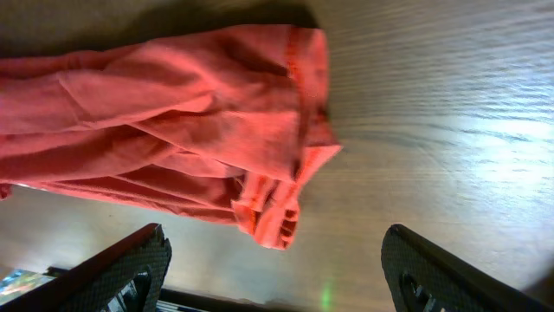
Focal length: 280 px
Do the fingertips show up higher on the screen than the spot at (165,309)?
yes
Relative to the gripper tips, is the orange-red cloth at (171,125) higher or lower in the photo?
higher
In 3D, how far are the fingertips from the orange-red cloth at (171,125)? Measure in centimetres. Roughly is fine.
12
